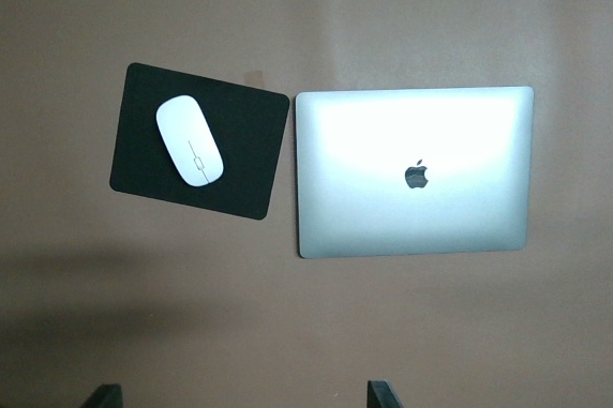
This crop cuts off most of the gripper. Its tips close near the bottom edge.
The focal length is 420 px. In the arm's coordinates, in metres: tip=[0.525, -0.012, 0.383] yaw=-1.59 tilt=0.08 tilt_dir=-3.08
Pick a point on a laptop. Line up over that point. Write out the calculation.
Laptop: at (406, 170)
Spot straight below the gripper: (263, 233)
Gap right in the image ≈ 0.185 m
Gap up in the image ≈ 0.078 m
Image right, in the arm's axes = (cos(yaw), sin(yaw)) = (cos(-1.59), sin(-1.59)) = (-0.019, -1.000)
Image up, in the arm's axes = (-sin(yaw), cos(yaw)) = (1.000, -0.019)
Move = gap right × image right + gap up × image up = 0.185 × (-0.019, -1.000) + 0.078 × (1.000, -0.019) = (0.074, -0.186) m
Goal = tip + move = (0.525, -0.012) + (0.074, -0.186) = (0.599, -0.198) m
Length of the move = √(0.074² + (-0.186)²) = 0.200 m
Lined up before the move (within 0.02 m)? 0.200 ≥ 0.02, so no
